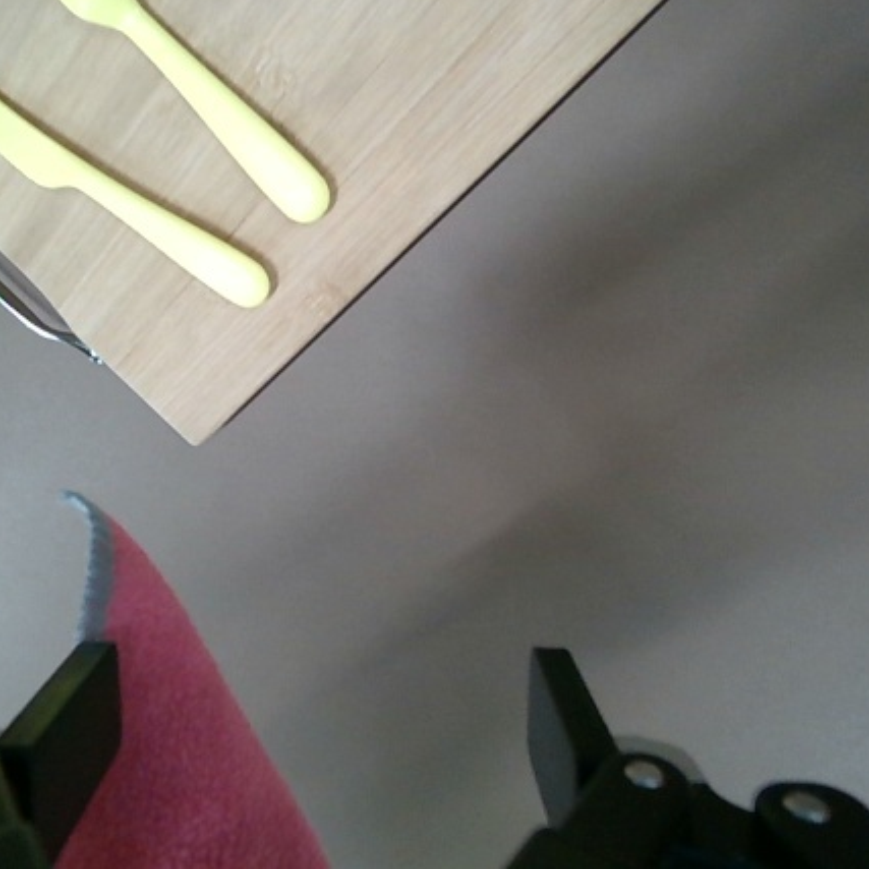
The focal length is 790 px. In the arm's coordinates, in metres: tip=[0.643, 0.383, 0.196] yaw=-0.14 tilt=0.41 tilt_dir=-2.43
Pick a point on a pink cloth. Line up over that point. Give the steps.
Pink cloth: at (194, 796)
Where the gripper would land: (475, 345)
Offset right in the image: about -0.016 m
Offset up in the image: about -0.004 m
Image right, in the arm's axes = (cos(yaw), sin(yaw)) = (cos(-0.14), sin(-0.14)) = (0.990, -0.140)
Image up, in the arm's axes = (-sin(yaw), cos(yaw)) = (0.140, 0.990)
Move = offset right * image right + offset up * image up = -0.016 * (0.990, -0.140) + (-0.004) * (0.140, 0.990) = (-0.016, -0.002) m
New position = tip + move = (0.643, 0.383) + (-0.016, -0.002) = (0.627, 0.381) m
Length of the move = sqrt((-0.016)^2 + (-0.002)^2) = 0.016 m
Lined up before the move (within 0.02 m)? 0.016 < 0.02, so yes
